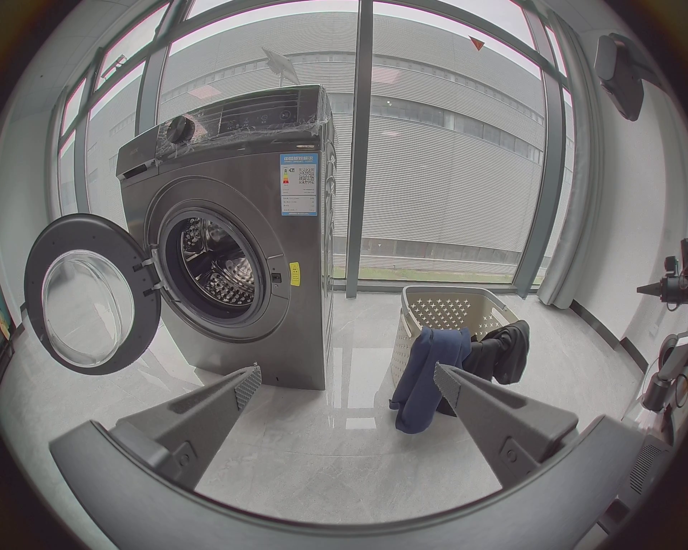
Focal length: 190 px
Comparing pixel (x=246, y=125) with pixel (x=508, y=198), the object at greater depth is pixel (x=508, y=198).
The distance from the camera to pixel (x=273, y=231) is 14 in.
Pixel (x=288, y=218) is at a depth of 13 in.
